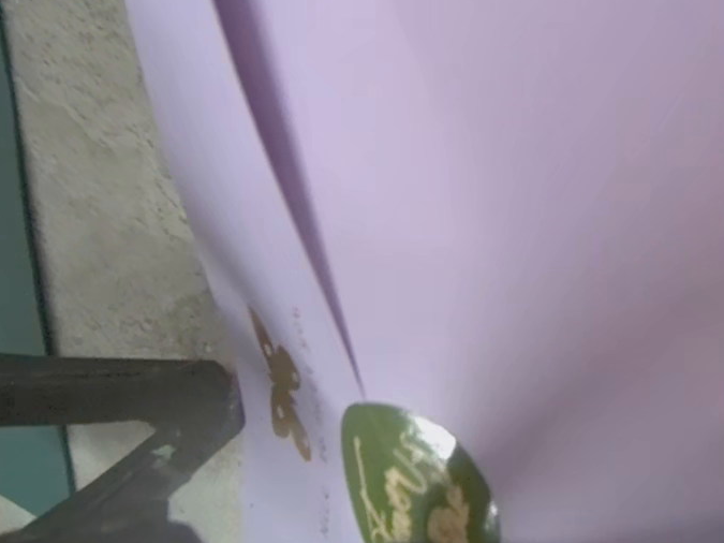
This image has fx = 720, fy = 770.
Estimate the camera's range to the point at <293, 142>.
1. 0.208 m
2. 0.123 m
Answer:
2
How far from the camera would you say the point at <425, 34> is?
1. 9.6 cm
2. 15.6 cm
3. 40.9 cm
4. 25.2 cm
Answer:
1
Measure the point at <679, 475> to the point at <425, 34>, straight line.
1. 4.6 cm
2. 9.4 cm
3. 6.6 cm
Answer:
3
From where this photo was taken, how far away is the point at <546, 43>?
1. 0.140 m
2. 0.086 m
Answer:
2
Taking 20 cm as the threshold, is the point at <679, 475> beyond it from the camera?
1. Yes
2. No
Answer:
2
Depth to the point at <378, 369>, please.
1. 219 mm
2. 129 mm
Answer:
2
